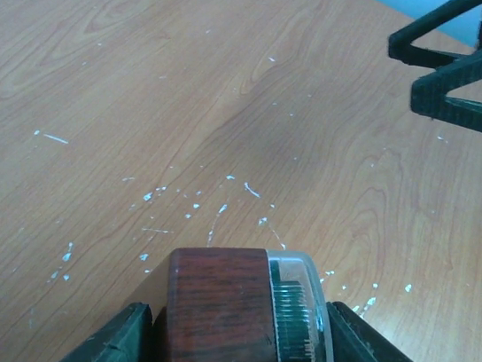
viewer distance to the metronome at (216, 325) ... 7.9 cm
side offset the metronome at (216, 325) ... left: 0.5 cm
